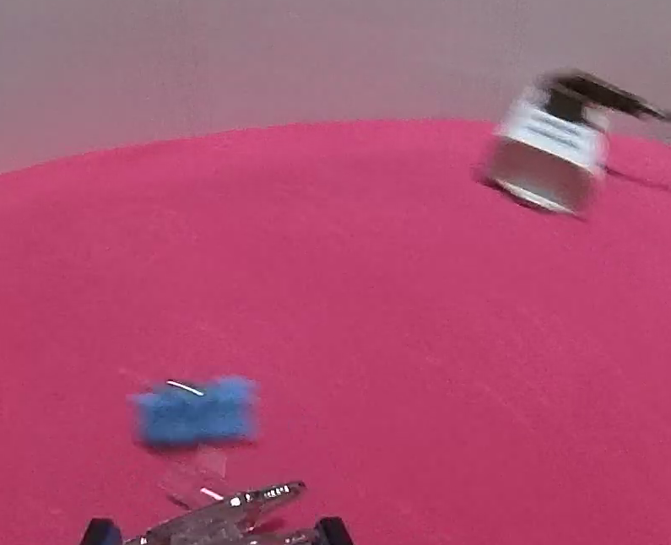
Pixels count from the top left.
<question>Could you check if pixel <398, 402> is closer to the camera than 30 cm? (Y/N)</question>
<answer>Y</answer>
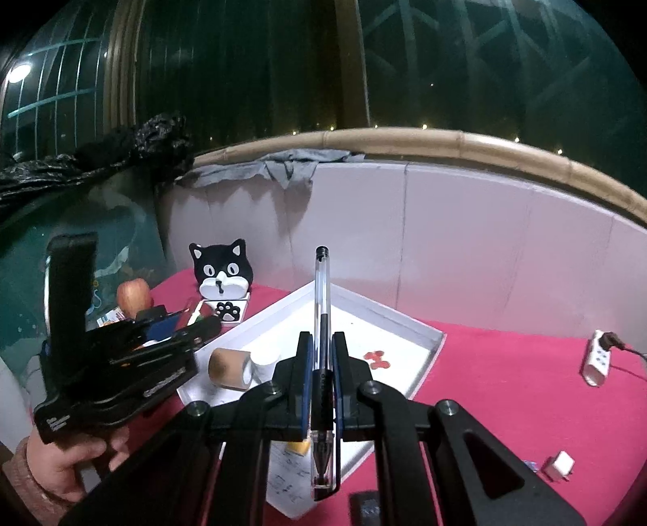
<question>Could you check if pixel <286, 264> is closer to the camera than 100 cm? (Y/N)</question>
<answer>Y</answer>
